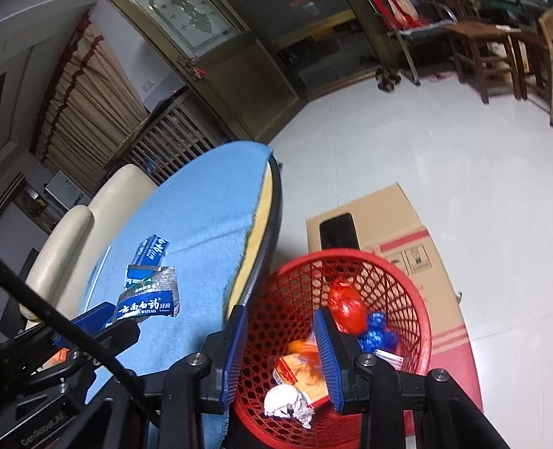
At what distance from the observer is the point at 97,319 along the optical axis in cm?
15.1

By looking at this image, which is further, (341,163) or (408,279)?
(341,163)

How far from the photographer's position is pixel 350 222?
1.614 ft

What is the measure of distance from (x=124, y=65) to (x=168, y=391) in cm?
317.4

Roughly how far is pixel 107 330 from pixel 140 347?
29.6 cm

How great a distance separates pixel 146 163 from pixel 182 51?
1.231 m

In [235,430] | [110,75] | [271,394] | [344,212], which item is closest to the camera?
[235,430]

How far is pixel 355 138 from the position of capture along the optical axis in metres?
1.465

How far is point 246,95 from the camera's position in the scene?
74.54 inches

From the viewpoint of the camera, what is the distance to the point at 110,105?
2.314m

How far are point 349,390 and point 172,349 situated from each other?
0.320 m

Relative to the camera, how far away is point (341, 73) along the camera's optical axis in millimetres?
2197

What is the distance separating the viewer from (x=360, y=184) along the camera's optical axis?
1189 mm

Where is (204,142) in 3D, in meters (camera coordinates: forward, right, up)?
(2.111, -0.644, 0.745)

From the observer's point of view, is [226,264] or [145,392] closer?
[145,392]

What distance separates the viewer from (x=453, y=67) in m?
1.412

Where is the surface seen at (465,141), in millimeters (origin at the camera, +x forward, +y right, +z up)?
(961, 964, 453)

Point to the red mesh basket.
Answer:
(408, 297)
